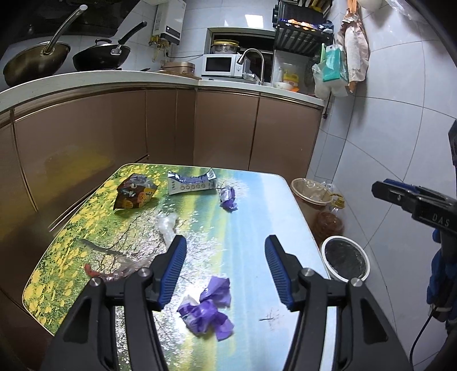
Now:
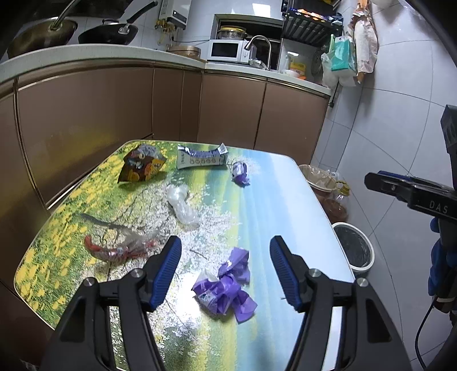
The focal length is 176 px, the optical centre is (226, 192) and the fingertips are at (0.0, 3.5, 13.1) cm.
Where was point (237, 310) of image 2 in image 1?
[217, 330]
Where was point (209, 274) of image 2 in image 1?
[192, 298]
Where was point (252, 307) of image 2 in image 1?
[230, 327]
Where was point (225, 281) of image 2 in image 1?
[202, 306]
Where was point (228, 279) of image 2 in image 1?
[205, 304]
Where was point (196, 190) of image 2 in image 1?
[186, 217]
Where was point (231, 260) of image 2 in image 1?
[209, 288]
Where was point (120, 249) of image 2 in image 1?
[116, 274]
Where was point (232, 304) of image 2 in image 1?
[211, 324]
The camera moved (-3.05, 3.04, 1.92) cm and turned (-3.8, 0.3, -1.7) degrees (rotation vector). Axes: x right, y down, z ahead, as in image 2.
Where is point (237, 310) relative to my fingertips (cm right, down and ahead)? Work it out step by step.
In image 1: (217, 330)
Lens distortion: too large to triangulate
Depth ≈ 16.7 cm
Right of the camera ≈ 1.3 cm
Down from the camera ≈ 13.5 cm
Offset = (right, down, depth) − fingertips = (1.3, 13.5, 16.7) − (0.0, 3.5, 13.1) = (1.3, 10.0, 3.6) cm
Between the fingers? no
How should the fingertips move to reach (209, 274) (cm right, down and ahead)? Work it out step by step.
In image 1: (192, 298)
Lens distortion: too large to triangulate
Depth ≈ 18.7 cm
Right of the camera ≈ -1.9 cm
Down from the camera ≈ 9.5 cm
Offset = (right, down, depth) − fingertips = (-1.9, 9.5, 18.7) − (0.0, 3.5, 13.1) = (-1.9, 6.0, 5.6) cm
Between the fingers? no
